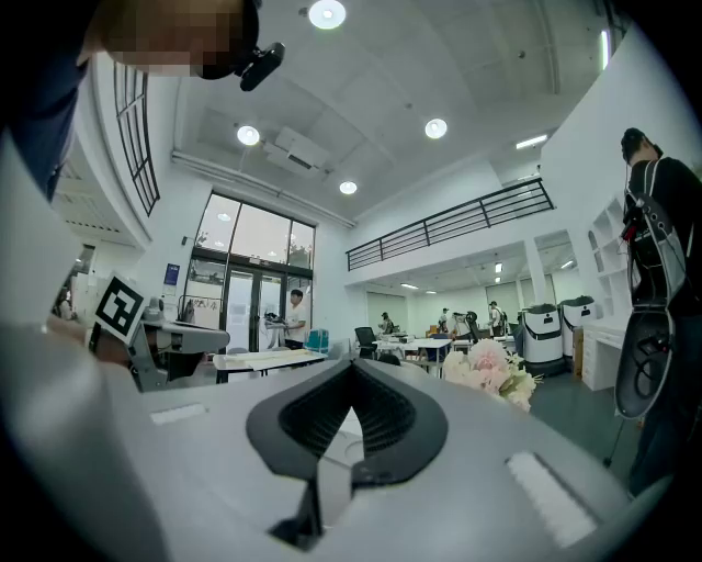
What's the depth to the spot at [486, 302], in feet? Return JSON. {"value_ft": 17.4}
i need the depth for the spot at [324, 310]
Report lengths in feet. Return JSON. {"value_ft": 16.8}
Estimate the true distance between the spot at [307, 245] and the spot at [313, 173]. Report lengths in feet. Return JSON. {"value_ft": 7.4}
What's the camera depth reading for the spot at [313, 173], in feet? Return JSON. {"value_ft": 13.6}
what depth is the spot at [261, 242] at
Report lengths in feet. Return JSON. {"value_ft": 14.1}
